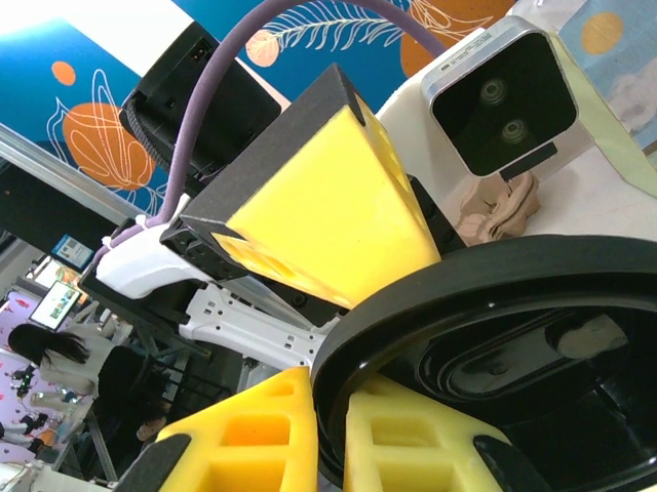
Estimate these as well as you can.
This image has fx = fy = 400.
Judge whether point 610,188 lies more than 40 inches away from the camera.
(A) No
(B) Yes
Answer: A
Check: point 182,382 nearer than 250 inches to camera?
(A) Yes
(B) No
Answer: A
If you stretched a string from point 528,217 straight to point 26,425, how long would it be?
(A) 217.6 inches
(B) 107.5 inches
(C) 26.3 inches
(D) 53.1 inches
Answer: B
I need the actual distance from point 21,439 to point 610,188, not the on-screen one.
(A) 75.8 inches
(B) 111.4 inches
Answer: B
Is distance camera to point 21,439 smaller than 60 inches?
(A) Yes
(B) No
Answer: B
I need to know which of point 230,448 and point 26,425 is farther from the camera.
(A) point 230,448
(B) point 26,425
Answer: B
